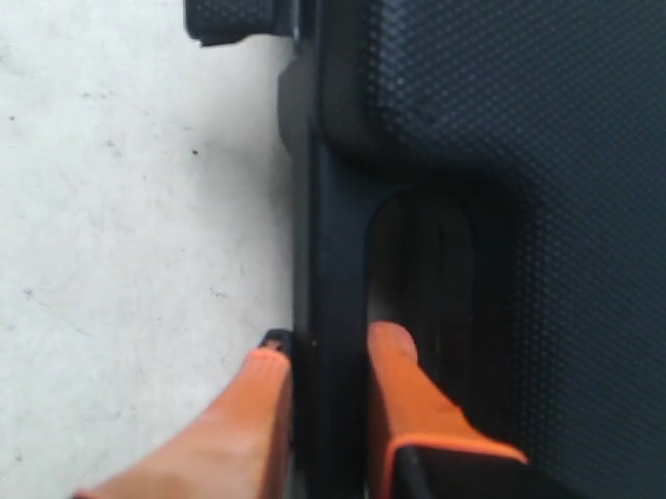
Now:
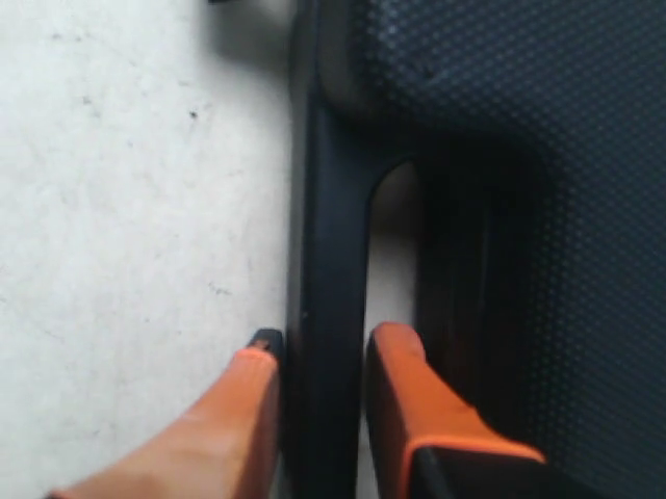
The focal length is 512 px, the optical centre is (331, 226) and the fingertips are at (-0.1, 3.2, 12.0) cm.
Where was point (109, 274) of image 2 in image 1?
[129, 281]
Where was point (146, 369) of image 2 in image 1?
[159, 360]
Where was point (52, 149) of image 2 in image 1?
[83, 182]
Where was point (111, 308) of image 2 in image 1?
[130, 309]
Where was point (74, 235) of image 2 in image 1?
[100, 250]
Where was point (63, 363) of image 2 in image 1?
[92, 355]
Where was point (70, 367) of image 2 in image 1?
[97, 359]
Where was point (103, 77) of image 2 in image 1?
[123, 125]
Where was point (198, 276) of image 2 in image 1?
[200, 282]
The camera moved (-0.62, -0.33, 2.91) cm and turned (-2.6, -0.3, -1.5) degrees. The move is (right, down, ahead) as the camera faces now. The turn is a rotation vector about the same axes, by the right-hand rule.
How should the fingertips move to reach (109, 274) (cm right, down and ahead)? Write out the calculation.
In image 1: (129, 281)
Lens distortion: small
Corrected for the turn = (129, 281) rotated by (2.6, 0.3, 1.5) degrees = (132, 252)
Parallax in x = 132 - 109 = 23 px
Pixels from centre = 132 - 331 = -199 px
Depth = (focal length * move right - pixels from centre * move ahead) / parallax = (512 * (-0.62) - (-199) * 2.91) / 23 = (-317.44 - (-579.09)) / 23 = 261.65 / 23 = 11.4 cm
Right of the camera = (x - centre x) * depth / focal length = (109 - 331) * 11.4 / 512 = -4.9 cm
Down from the camera = (y - centre y) * depth / focal length = (274 - 226) * 11.4 / 512 = 1.1 cm
Offset = (right, down, depth) - fingertips = (-4.9, 1.1, 11.4) - (-0.1, 3.2, 12.0) = (-4.8, -2.1, -0.6) cm
Would the fingertips close on that exact spot? no
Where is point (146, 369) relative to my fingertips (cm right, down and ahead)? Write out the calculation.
In image 1: (159, 360)
Lens distortion: small
Corrected for the turn = (159, 360) rotated by (2.6, 0.3, 1.5) degrees = (161, 331)
Parallax in y = 331 - 369 = -38 px
Pixels from centre = 331 - 226 = 105 px
Depth = (focal length * move down - pixels from centre * move ahead) / parallax = (512 * (-0.33) - 105 * 2.91) / (-38) = (-168.96 - 305.55) / (-38) = -474.51 / (-38) = 12.5 cm
Right of the camera = (x - centre x) * depth / focal length = (146 - 331) * 12.5 / 512 = -4.5 cm
Down from the camera = (y - centre y) * depth / focal length = (369 - 226) * 12.5 / 512 = 3.5 cm
Offset = (right, down, depth) - fingertips = (-4.5, 3.5, 12.5) - (-0.1, 3.2, 12.0) = (-4.4, 0.3, 0.5) cm
Would the fingertips close on that exact spot? maybe
